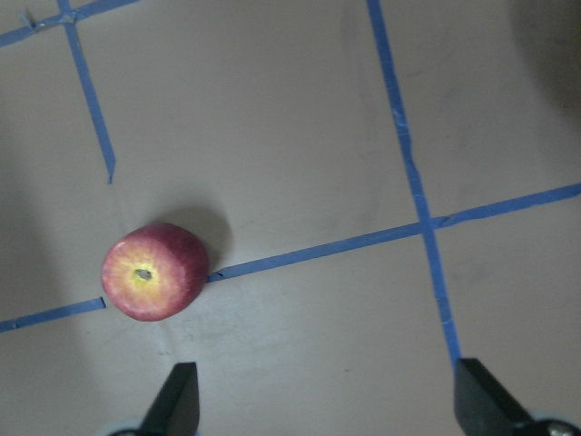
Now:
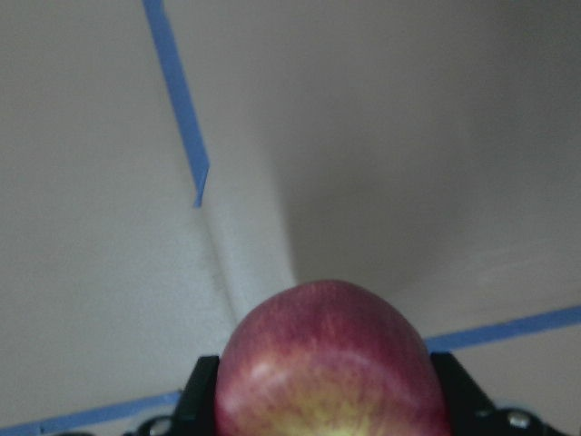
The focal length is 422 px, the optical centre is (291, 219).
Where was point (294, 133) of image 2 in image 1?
[161, 143]
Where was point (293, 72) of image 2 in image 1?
[160, 110]
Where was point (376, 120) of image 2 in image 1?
[205, 136]
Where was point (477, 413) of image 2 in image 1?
on the gripper
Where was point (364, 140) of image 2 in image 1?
[199, 147]
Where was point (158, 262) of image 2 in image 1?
[87, 215]
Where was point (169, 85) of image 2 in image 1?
[94, 116]
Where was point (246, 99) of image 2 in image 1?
[135, 124]
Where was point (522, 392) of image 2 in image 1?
[296, 295]
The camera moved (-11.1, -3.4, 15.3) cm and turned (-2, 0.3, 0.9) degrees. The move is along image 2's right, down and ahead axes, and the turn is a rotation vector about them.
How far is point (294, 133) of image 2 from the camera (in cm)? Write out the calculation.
Match in image 1: (161, 143)
Lens distortion: small
Corrected for the turn = (161, 143) rotated by (2, -0.3, -0.9) degrees = (156, 130)
Parallax in x = 156 - 294 = -138 px
Pixels from centre = 156 - 291 = -135 px
Depth = (focal length * move right - pixels from centre * move ahead) / parallax = (422 * (-11.1) - (-135) * 15.3) / (-138) = (-4684.2 - (-2065.5)) / (-138) = -2618.7 / (-138) = 19.0 cm
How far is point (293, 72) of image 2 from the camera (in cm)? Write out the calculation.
Match in image 1: (160, 110)
Lens distortion: small
Corrected for the turn = (160, 110) rotated by (2, -0.3, -0.9) degrees = (154, 96)
Parallax in x = 154 - 293 = -139 px
Pixels from centre = 154 - 291 = -137 px
Depth = (focal length * move right - pixels from centre * move ahead) / parallax = (422 * (-11.1) - (-137) * 15.3) / (-139) = (-4684.2 - (-2096.1)) / (-139) = -2588.1 / (-139) = 18.6 cm
